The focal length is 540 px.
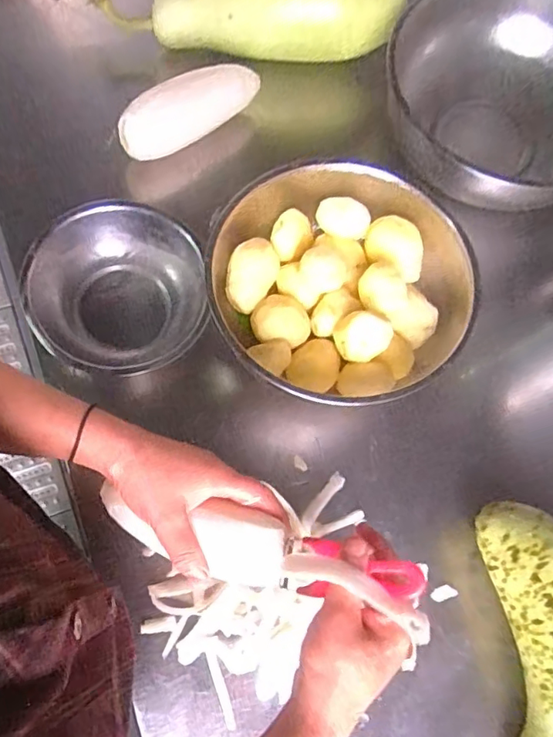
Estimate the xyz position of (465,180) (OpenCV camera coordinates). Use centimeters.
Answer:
(19.3, -19.0, 65.4)

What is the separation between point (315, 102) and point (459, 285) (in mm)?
325

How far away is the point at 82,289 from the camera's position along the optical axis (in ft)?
1.895

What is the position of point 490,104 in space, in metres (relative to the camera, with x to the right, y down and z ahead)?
(0.259, -0.319, 0.798)

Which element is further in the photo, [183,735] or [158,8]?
[158,8]

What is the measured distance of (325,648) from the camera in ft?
1.036

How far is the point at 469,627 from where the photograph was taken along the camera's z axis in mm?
517

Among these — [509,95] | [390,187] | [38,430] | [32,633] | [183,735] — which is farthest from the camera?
[509,95]

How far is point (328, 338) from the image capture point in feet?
1.880

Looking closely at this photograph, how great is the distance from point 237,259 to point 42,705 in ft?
1.475

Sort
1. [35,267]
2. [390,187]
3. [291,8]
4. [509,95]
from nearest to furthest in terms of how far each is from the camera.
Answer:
[35,267] < [390,187] < [291,8] < [509,95]

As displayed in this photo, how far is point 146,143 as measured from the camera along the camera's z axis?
0.649 meters

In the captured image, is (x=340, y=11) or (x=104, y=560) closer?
(x=104, y=560)

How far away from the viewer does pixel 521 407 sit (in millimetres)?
770

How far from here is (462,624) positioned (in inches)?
20.32

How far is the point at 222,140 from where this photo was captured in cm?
71.5

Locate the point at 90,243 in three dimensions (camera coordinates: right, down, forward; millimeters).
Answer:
(-197, -126, 577)

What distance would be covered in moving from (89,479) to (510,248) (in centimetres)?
58.4

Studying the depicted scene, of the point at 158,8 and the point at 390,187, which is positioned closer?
the point at 390,187

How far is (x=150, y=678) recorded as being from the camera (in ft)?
1.437

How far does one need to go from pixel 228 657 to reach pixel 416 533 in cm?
22.7

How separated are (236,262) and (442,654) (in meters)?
0.428

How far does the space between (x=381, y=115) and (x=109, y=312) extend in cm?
43.4
